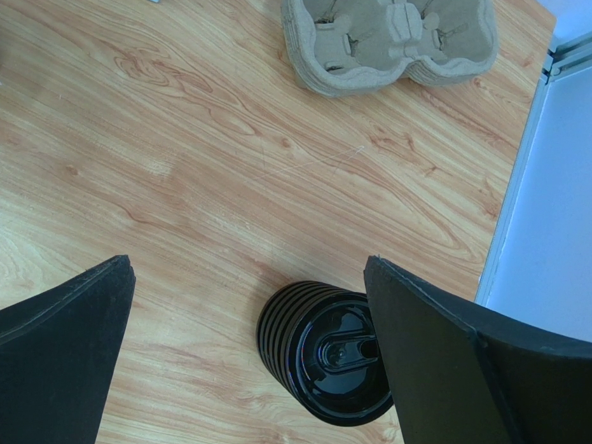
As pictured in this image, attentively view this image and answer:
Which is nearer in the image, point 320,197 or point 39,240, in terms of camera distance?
point 39,240

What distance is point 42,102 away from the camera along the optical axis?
0.291 meters

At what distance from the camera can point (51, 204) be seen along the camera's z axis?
289mm

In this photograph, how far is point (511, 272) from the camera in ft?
1.670

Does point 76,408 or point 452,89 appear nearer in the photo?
point 76,408

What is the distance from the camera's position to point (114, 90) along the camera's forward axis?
0.314 meters

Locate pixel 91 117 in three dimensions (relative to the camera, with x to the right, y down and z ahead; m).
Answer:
(-0.161, -0.082, 0.305)

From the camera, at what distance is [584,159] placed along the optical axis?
0.507m

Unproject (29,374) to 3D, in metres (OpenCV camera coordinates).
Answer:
(-0.053, 0.030, 0.076)

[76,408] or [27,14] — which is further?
[27,14]

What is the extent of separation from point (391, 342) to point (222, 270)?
0.769 feet

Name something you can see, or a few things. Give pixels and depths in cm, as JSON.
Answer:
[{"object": "cardboard carrier", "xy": [390, 34], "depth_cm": 36.0}, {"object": "takeout coffee", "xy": [332, 363], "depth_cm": 29.8}]

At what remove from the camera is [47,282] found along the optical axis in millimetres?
285

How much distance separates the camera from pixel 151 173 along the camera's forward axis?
0.323 meters

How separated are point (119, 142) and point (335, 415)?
257mm

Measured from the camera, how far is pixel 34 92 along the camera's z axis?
289 mm

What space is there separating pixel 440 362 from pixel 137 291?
26.8 centimetres

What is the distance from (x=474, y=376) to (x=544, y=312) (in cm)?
45.1
